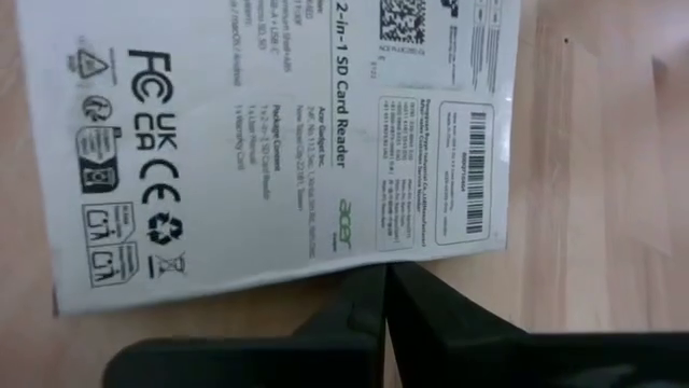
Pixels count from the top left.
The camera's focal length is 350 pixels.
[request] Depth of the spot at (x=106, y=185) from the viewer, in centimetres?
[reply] 6 centimetres
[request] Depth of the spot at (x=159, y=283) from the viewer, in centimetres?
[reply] 7 centimetres
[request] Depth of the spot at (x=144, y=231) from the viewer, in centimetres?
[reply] 7 centimetres
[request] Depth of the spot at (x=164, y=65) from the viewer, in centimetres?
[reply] 7 centimetres
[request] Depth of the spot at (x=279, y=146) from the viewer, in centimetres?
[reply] 8 centimetres
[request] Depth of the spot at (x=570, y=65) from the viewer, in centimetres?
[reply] 11 centimetres
